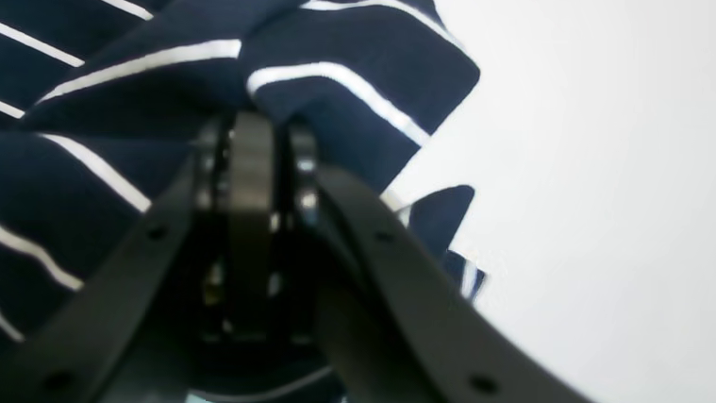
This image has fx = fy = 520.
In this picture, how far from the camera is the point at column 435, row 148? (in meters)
0.223 m.
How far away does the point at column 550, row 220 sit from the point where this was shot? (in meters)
0.238 m.
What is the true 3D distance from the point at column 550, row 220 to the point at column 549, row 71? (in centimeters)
6.4 cm.
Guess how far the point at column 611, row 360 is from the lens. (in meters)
0.248 m.
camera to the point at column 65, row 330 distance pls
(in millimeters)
60 mm.
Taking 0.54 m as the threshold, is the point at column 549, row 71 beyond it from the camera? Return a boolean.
False
